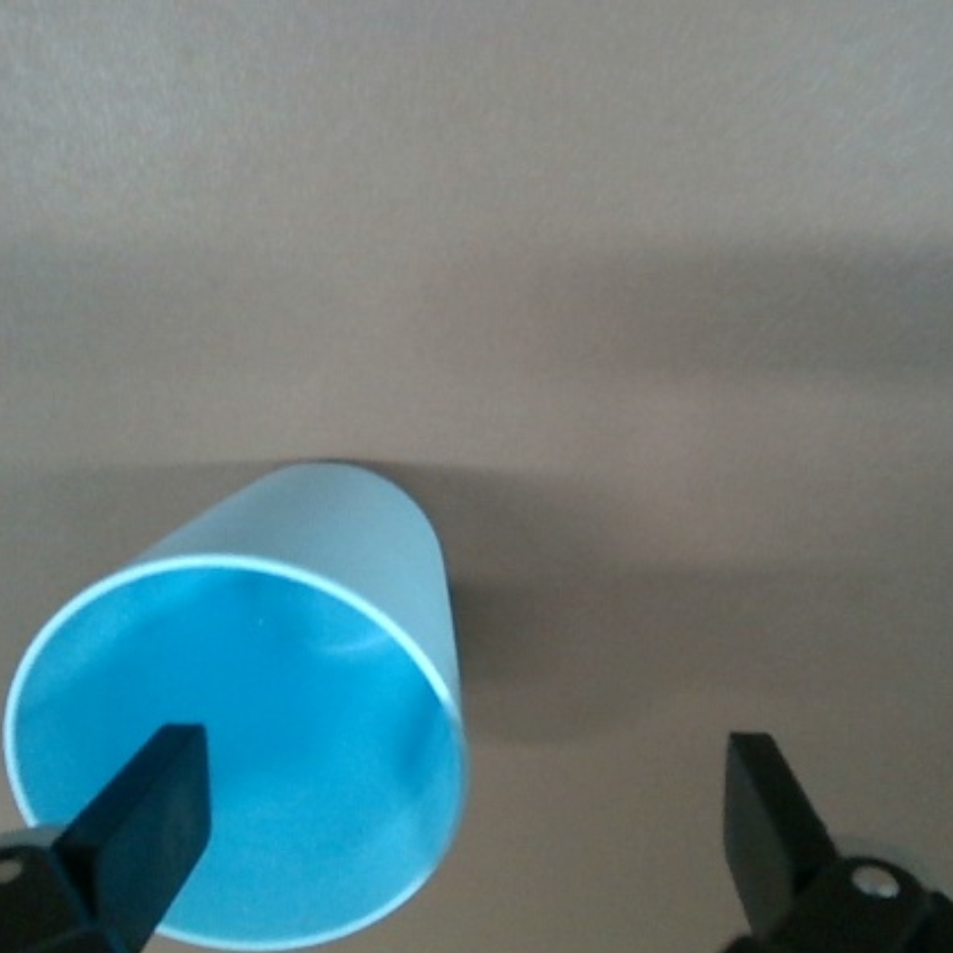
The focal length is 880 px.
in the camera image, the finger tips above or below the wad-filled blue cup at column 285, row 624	Below.
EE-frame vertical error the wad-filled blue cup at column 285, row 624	Up by 1.0cm.
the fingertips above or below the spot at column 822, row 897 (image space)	Above.
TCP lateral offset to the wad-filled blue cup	Left by 5.1cm.
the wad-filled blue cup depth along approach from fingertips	6.5cm.
